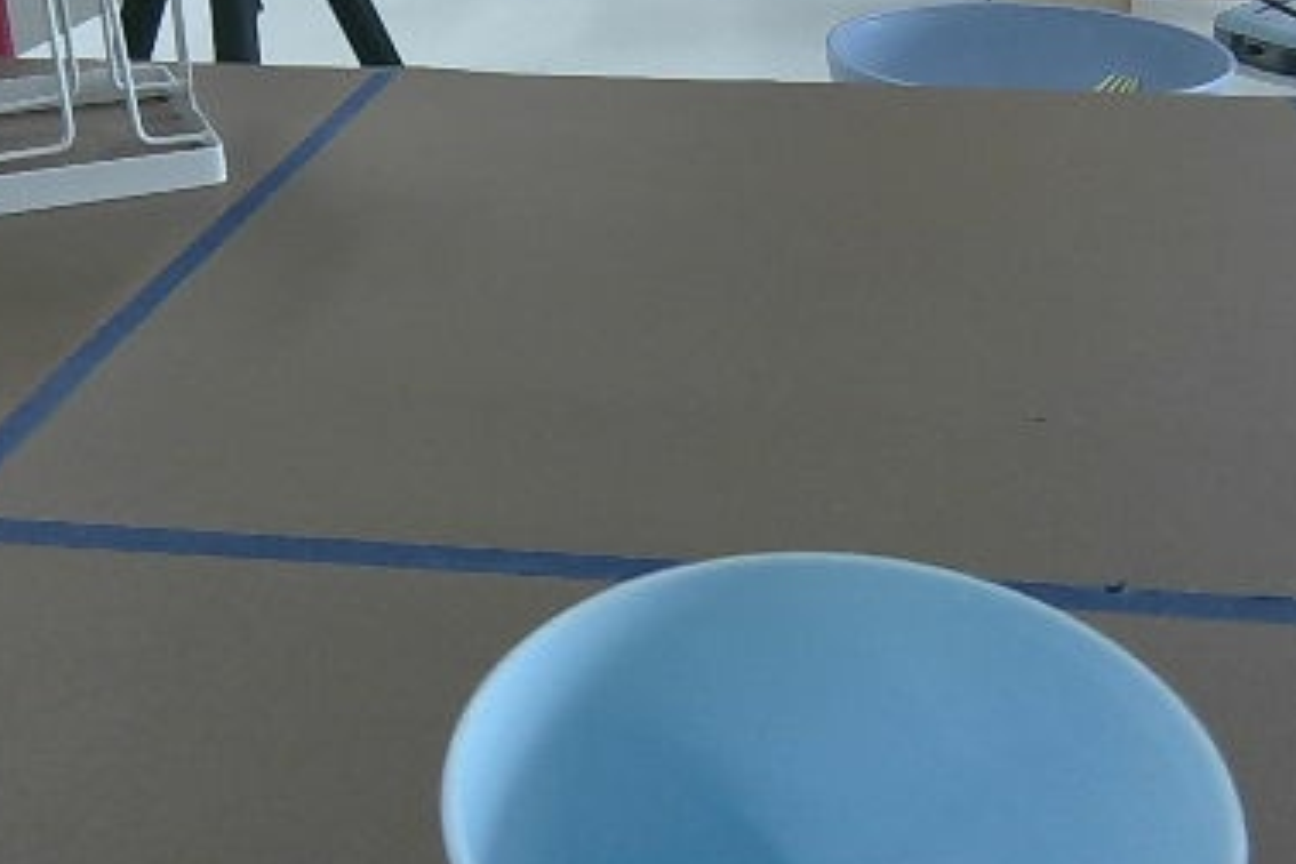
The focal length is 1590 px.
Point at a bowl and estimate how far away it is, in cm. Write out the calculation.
Pixel: (930, 46)
Edges: (828, 38), (1228, 54)
Span in the image = sqrt((1228 - 828)^2 + (54 - 38)^2) = 400 px
True span: about 19.6 cm
Distance = focal length * true span / span in the image = 1590 * 19.6 / 400 = 77.9 cm
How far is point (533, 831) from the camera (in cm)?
17.9
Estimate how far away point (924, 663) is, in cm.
19.0
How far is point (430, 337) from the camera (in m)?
0.457
